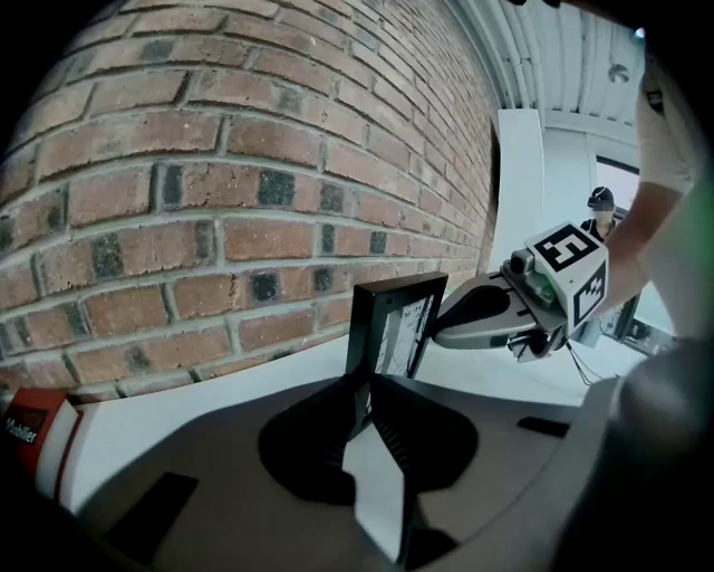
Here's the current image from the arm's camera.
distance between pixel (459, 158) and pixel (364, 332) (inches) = 26
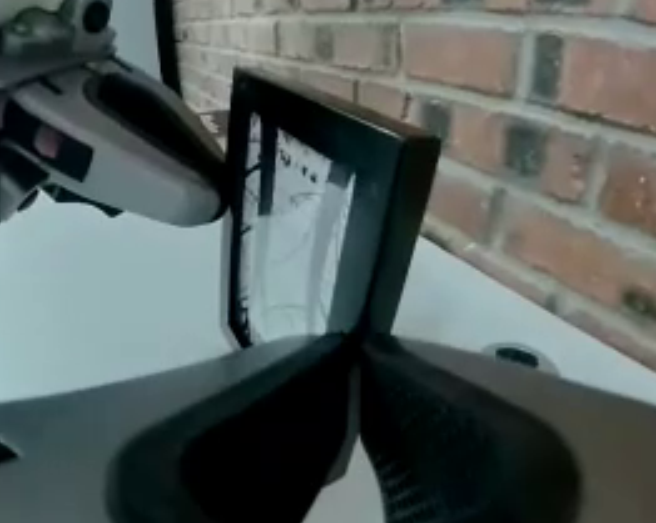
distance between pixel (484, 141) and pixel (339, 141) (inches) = 8
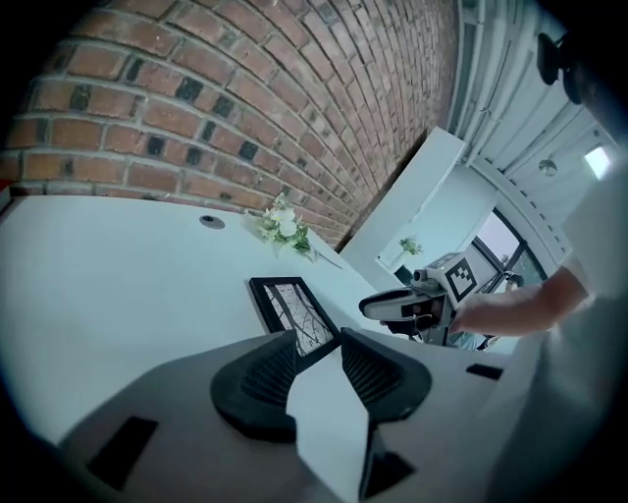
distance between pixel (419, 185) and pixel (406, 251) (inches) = 19
